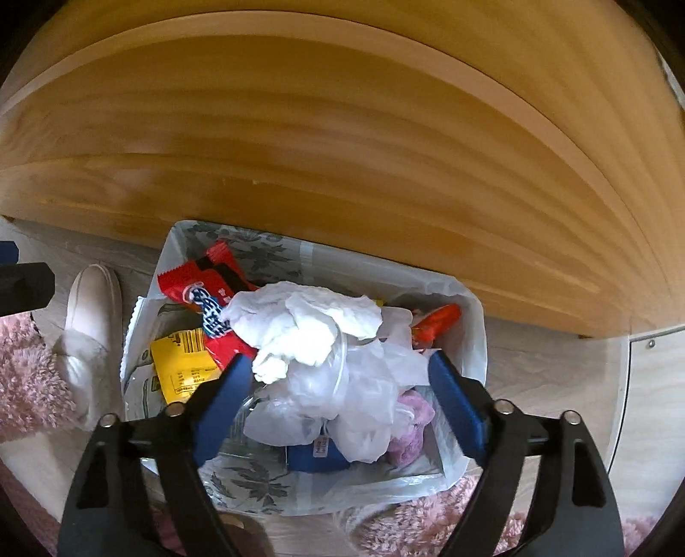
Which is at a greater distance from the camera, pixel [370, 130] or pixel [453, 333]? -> Pixel [453, 333]
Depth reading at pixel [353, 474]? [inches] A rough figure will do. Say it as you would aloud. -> Seven inches
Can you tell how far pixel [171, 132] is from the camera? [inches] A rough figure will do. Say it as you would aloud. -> Three inches
